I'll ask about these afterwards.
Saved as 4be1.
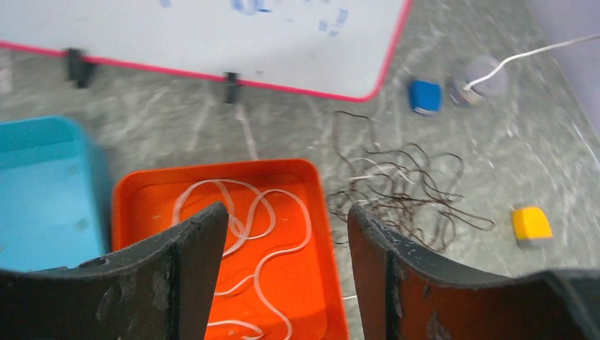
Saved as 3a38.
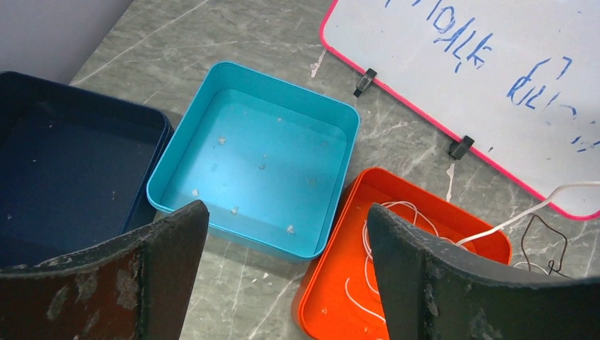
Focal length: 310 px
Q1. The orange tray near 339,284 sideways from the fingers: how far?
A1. Right 51 mm.

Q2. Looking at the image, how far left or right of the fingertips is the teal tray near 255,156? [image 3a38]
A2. Left 49 mm.

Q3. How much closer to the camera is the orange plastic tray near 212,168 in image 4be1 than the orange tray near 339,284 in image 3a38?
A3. 52 mm.

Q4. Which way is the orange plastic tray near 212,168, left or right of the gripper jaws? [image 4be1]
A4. Left.

